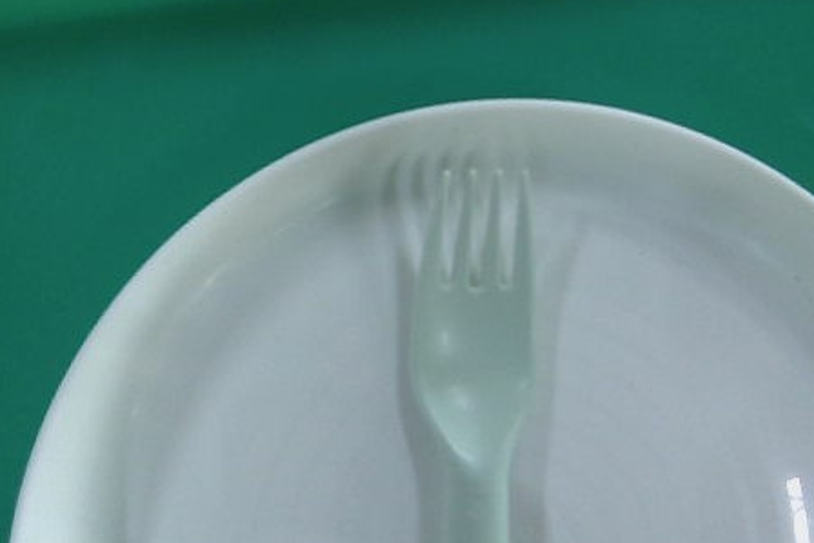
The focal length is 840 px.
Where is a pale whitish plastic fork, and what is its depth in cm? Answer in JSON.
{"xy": [469, 349], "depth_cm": 17.1}
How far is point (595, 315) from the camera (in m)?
0.173
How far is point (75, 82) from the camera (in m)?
0.178
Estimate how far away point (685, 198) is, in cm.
17.1
